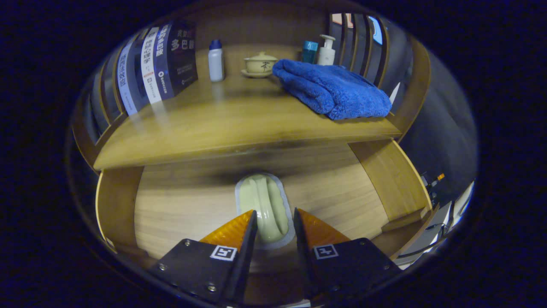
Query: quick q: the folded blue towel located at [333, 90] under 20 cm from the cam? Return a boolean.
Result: True
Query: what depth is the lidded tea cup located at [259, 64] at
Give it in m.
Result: 0.234 m
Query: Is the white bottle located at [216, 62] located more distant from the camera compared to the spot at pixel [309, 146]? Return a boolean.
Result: True
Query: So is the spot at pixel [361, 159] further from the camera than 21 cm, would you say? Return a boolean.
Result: True
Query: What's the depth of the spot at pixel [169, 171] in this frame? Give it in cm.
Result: 21.6 cm
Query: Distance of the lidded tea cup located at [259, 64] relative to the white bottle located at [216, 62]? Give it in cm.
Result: 10.1 cm
